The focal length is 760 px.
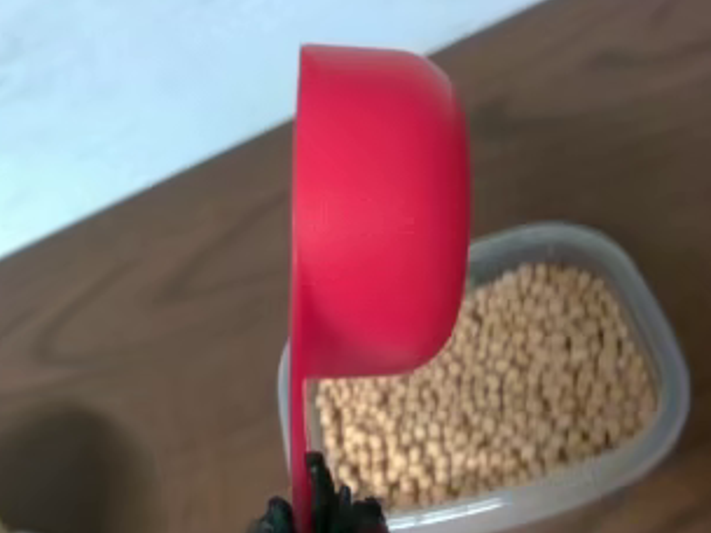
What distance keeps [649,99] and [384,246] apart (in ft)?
1.305

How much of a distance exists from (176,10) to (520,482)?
33.9 centimetres

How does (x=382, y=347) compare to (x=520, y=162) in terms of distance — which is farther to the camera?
(x=520, y=162)

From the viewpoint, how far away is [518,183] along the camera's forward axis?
449 mm

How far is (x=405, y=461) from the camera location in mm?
320

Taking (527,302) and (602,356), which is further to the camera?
(527,302)

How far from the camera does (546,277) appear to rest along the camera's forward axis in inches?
13.54

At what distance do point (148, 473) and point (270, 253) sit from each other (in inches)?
6.08

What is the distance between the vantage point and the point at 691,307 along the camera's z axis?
0.375 metres

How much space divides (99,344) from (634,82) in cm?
37.0

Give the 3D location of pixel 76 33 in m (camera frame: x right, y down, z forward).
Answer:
(-0.171, -0.142, 0.458)

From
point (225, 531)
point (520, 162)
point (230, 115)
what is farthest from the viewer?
point (230, 115)

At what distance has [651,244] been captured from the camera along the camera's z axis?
0.401 meters

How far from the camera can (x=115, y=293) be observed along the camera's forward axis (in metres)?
0.513

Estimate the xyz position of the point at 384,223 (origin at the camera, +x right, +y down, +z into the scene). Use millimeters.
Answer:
(4, -6, 100)

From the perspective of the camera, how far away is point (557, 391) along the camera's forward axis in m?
0.318

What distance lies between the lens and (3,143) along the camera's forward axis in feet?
1.643

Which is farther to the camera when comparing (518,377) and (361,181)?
(518,377)

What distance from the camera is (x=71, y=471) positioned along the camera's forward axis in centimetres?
44.3

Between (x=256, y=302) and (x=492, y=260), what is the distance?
17.4 centimetres

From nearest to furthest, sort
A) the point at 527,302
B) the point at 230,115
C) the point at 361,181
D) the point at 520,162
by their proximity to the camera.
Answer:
the point at 361,181 < the point at 527,302 < the point at 520,162 < the point at 230,115

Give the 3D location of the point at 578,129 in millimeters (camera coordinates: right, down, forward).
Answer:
(129, -79, 457)

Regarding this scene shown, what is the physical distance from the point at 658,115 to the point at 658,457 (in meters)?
0.233
